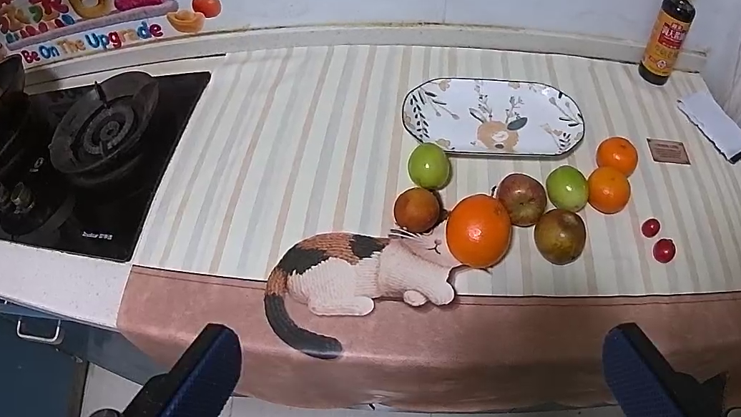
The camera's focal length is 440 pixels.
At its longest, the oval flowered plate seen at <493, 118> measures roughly 28.7 centimetres.
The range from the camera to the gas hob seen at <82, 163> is 59.7 centimetres.
